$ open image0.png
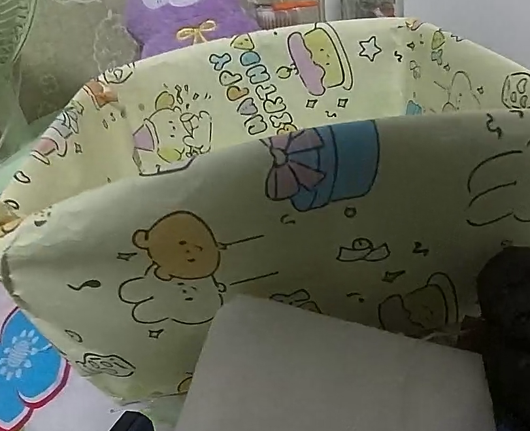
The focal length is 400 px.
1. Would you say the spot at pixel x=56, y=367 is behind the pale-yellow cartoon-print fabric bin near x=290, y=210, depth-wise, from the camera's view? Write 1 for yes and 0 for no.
1
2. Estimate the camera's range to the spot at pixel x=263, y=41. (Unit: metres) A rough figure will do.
Estimated at 0.21 m.
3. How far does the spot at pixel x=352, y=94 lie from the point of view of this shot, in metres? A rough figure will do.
The camera is 0.23 m from the spot at pixel x=352, y=94.
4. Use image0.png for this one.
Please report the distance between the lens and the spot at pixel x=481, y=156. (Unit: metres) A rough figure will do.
Roughly 0.10 m.
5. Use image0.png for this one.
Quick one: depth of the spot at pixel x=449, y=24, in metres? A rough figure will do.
Around 0.57 m.
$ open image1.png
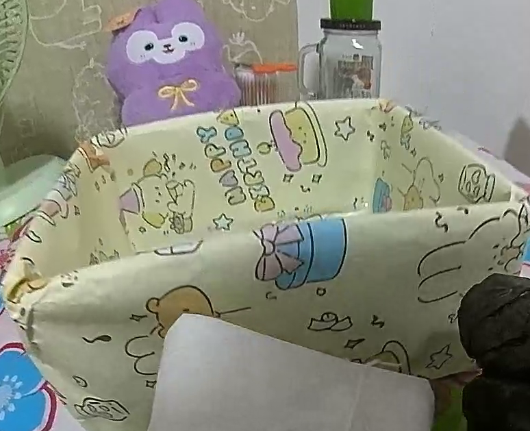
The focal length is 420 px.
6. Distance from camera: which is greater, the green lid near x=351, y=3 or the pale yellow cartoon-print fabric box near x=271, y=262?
The green lid.
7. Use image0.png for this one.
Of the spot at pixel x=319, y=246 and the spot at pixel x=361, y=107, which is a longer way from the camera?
I think the spot at pixel x=361, y=107.
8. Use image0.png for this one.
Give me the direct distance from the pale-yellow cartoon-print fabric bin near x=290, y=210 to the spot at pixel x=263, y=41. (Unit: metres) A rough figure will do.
Roughly 0.15 m.
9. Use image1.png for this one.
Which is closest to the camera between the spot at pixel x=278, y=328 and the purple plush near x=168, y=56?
The spot at pixel x=278, y=328.
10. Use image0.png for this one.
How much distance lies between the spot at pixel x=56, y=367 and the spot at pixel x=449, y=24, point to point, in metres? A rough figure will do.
Just about 0.69 m.
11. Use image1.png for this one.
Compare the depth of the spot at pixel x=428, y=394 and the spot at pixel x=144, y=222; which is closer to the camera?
Going with the spot at pixel x=428, y=394.
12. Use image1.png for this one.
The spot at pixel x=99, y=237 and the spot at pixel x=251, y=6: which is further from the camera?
The spot at pixel x=251, y=6 is the more distant one.
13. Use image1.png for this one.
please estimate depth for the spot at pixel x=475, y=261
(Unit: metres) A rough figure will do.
About 0.14 m from the camera.
